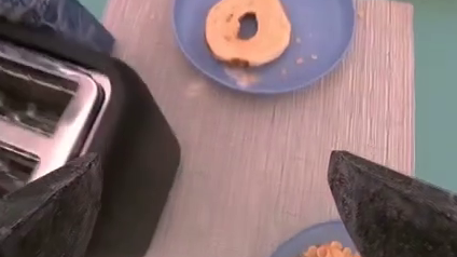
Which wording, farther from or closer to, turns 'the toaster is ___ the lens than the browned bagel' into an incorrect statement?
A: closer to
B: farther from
B: farther from
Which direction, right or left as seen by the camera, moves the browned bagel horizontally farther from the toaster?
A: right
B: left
A: right
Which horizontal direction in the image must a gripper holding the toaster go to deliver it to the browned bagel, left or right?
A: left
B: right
B: right
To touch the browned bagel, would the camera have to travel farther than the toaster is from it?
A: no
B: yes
B: yes
